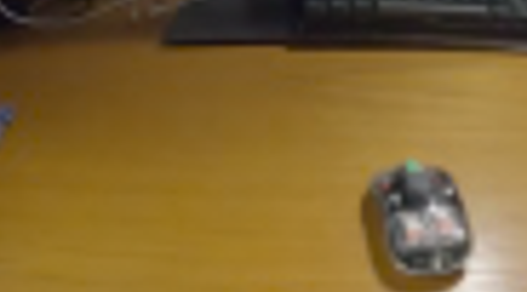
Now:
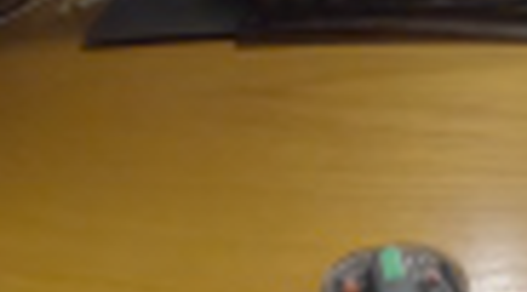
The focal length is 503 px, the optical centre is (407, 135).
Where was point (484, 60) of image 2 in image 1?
[463, 62]
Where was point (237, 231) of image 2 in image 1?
[307, 161]
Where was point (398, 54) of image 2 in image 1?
[403, 57]
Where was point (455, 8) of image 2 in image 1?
[443, 26]
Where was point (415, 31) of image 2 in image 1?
[415, 42]
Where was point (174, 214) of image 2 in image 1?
[261, 152]
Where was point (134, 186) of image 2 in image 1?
[227, 136]
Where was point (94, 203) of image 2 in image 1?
[197, 147]
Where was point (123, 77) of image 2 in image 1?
[202, 67]
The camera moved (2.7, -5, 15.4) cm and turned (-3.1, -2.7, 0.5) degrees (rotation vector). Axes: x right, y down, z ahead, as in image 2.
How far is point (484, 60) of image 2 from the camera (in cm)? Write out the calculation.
Same point in image 1: (463, 62)
Lens distortion: small
With the camera's turn undone = (463, 62) rotated by (3.1, 2.7, -0.5) degrees = (487, 33)
Shift in y = 33 - 60 = -27 px
Pixels from centre = 33 - 135 = -102 px
Depth = (focal length × move down - pixels from centre × move ahead) / shift = (503 × (-5) - (-102) × 15.4) / (-27) = (-2515 - (-1570.8)) / (-27) = -944.2 / (-27) = 35.0 cm
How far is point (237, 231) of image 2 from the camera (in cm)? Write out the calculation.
Same point in image 1: (307, 161)
Lens distortion: too large to triangulate
Estimated depth ≈ 24.7 cm
